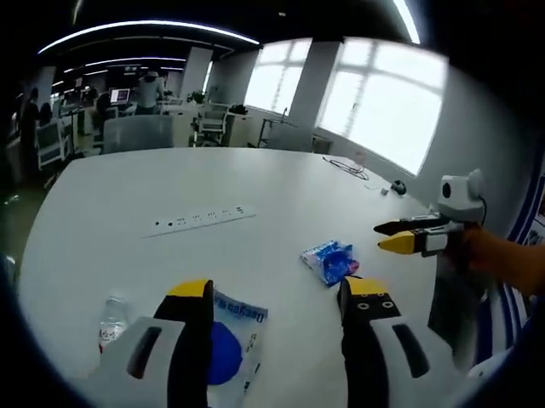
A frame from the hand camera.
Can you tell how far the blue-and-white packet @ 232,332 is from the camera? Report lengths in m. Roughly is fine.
0.20m.
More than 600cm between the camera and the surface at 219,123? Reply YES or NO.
NO.
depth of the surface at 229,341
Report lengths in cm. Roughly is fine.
19cm.
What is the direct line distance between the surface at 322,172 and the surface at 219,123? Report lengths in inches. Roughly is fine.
99in.
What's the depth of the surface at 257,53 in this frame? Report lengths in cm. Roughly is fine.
341cm.
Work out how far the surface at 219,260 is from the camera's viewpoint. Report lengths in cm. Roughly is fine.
33cm.
